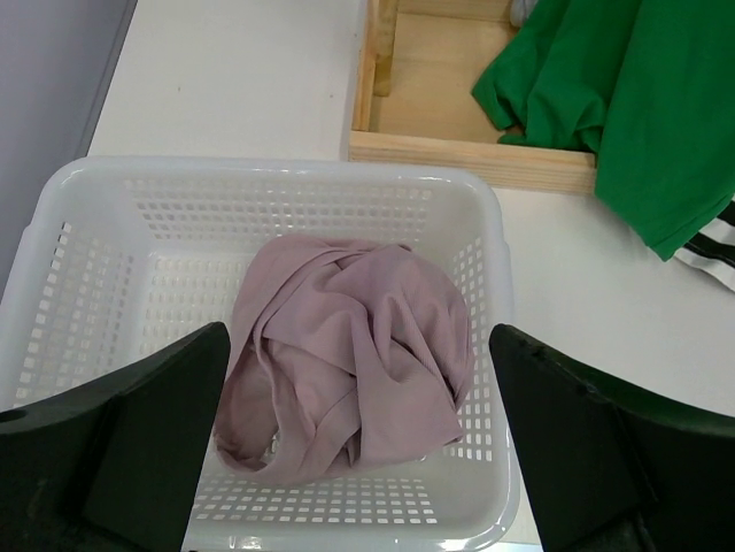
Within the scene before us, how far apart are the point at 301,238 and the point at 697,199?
336 millimetres

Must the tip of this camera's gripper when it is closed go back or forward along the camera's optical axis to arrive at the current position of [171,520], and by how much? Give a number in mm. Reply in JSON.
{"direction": "back", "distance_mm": 43}

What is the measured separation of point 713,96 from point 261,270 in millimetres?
363

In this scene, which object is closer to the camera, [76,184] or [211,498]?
[211,498]

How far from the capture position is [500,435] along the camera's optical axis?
28.9 centimetres

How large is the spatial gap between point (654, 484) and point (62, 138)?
1.929 ft

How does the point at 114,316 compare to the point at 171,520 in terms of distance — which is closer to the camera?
the point at 171,520

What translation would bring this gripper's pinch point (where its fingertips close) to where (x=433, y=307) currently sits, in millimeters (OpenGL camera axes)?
(47, 0, -167)

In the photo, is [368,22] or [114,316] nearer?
[114,316]

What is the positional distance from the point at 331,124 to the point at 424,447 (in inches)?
13.47

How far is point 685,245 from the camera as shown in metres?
0.434

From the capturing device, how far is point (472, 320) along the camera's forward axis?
33.8 centimetres

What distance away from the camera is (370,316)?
1.014 ft

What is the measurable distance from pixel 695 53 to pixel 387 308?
28.5 centimetres

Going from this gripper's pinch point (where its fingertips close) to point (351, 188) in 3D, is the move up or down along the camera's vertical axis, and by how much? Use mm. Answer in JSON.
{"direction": "up", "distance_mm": 92}

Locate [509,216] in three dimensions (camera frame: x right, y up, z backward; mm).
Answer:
(142, 64, -452)

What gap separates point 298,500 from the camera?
1.014 ft

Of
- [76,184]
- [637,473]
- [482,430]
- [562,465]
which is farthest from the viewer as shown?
[76,184]

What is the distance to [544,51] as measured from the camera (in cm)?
45.4

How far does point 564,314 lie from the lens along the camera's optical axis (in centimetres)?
42.1

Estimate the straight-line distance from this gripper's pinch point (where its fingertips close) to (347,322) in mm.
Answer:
157

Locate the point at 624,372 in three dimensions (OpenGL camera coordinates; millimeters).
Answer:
(232, -84, -405)

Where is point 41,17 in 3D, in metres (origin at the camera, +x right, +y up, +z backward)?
(-0.326, 0.261, -0.442)

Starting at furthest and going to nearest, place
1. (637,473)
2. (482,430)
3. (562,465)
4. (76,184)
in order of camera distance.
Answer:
1. (76,184)
2. (482,430)
3. (562,465)
4. (637,473)

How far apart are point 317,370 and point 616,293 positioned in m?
0.299

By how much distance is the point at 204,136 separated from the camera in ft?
1.560

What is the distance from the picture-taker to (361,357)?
0.292m
